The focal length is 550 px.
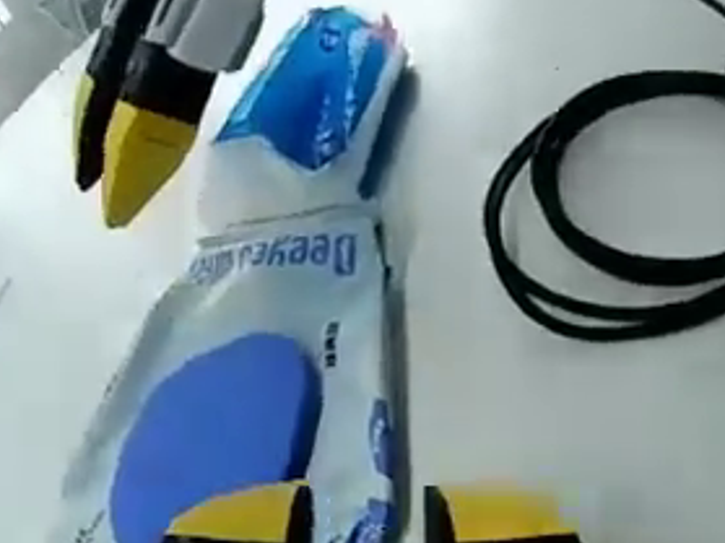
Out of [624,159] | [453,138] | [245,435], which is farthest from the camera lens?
[453,138]

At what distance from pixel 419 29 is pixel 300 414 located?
29.7 cm

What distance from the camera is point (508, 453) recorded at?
6.34 inches

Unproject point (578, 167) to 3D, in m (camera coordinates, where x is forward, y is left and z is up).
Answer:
(0.223, -0.093, 0.044)

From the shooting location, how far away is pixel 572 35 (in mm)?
292

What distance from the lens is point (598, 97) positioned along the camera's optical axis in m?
0.23

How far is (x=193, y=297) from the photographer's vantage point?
0.793 ft

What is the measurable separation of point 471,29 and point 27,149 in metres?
0.65

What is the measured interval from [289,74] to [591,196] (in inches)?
6.54

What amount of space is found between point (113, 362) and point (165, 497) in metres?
0.12

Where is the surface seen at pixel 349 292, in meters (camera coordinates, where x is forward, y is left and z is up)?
(0.216, 0.005, -0.008)

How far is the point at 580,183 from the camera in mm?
217

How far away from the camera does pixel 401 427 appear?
183 millimetres

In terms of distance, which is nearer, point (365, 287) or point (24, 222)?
point (365, 287)

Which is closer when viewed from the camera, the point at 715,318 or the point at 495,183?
the point at 715,318

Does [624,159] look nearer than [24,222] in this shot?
Yes

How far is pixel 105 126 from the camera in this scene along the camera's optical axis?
0.20 meters

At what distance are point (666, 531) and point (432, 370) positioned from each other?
0.320 ft

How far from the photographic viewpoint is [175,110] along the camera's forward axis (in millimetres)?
171

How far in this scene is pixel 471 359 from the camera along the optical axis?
188 millimetres

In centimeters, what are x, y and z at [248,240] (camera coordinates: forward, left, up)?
(25.1, 5.3, 1.4)

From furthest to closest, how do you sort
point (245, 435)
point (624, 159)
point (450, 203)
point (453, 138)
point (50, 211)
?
point (50, 211)
point (453, 138)
point (450, 203)
point (624, 159)
point (245, 435)

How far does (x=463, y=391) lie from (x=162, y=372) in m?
0.12
